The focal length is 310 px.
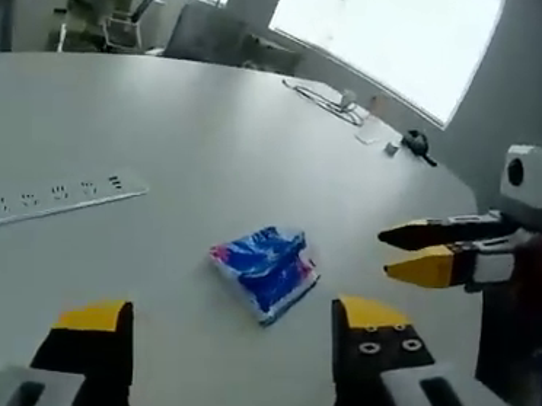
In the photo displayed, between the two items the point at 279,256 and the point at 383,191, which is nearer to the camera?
the point at 279,256

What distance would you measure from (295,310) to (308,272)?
0.214 ft

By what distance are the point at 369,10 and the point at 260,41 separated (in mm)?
928

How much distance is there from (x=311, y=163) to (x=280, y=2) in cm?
233.7

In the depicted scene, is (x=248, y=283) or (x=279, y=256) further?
(x=279, y=256)

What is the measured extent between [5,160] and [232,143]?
1.446 feet

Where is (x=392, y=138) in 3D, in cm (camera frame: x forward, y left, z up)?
(144.3, -62.3, 30.7)

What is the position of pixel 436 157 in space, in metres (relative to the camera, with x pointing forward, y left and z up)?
(1.960, -1.200, 0.288)

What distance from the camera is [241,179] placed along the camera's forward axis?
53.5 centimetres

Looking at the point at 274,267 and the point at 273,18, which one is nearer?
the point at 274,267

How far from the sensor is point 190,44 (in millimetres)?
1847

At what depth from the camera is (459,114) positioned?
178.3 centimetres

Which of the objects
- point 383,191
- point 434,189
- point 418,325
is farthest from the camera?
point 434,189

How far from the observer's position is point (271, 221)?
0.48 meters

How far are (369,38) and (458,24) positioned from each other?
29.08 inches

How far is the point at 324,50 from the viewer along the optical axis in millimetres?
2275

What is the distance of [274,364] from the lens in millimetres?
289

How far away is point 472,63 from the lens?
164.6 centimetres

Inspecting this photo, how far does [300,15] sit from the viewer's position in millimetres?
2293

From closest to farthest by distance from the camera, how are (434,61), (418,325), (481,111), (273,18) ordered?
(418,325) < (481,111) < (434,61) < (273,18)

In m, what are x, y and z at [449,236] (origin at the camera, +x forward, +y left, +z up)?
(0.251, -0.167, -0.035)

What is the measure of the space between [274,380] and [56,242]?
0.27m

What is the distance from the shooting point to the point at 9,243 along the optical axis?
232 millimetres
